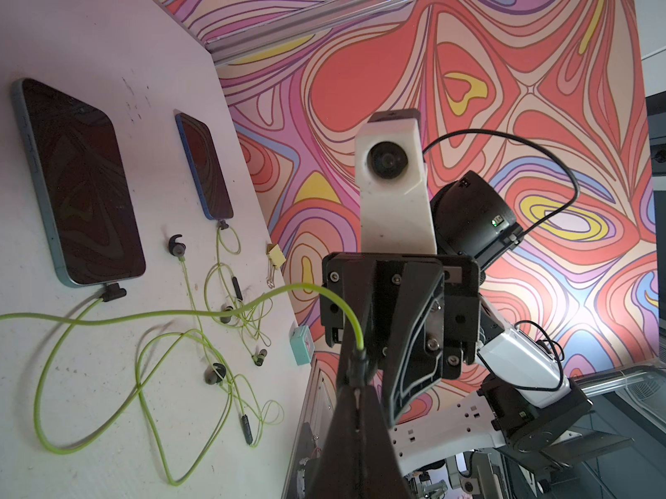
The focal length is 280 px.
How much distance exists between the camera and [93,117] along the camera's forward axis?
0.26 m

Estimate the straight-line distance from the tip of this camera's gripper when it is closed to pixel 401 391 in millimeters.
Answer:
28

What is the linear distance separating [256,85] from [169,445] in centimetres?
65.5

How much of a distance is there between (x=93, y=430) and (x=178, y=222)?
208 mm

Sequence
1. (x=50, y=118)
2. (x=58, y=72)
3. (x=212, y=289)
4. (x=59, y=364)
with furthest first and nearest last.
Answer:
(x=212, y=289) → (x=58, y=72) → (x=50, y=118) → (x=59, y=364)

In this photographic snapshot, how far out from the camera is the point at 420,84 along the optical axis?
62.8cm

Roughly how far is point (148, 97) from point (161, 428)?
0.35 meters

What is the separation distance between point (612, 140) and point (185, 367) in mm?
942

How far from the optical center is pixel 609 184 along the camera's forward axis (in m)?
0.63

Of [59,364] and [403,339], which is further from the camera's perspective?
[59,364]

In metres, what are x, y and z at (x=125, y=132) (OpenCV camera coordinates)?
(-0.216, -0.115, 0.307)

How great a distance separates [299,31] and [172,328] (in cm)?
62.8

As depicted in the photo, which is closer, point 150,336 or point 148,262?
point 150,336

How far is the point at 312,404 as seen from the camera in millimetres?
645

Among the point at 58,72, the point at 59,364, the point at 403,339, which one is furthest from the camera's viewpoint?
the point at 58,72

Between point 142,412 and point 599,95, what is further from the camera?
point 599,95

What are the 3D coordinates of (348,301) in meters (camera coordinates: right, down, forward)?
(0.009, 0.026, 0.150)

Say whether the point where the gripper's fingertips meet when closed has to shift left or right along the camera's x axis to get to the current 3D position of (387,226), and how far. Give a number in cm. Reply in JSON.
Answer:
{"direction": "right", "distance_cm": 2.9}

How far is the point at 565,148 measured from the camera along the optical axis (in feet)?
2.04

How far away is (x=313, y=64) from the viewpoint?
640 mm

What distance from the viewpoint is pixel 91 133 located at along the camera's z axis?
0.843ft

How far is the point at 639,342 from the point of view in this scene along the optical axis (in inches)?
27.46

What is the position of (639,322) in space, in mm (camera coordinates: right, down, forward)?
(818, 184, 688)

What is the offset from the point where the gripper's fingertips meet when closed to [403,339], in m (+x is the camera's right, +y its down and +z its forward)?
(0.024, -0.012, 0.025)

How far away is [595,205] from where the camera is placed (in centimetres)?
64.0

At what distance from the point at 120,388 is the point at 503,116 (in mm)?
796

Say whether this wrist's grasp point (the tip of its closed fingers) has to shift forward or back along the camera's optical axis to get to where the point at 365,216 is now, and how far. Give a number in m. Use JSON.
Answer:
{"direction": "forward", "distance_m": 0.085}
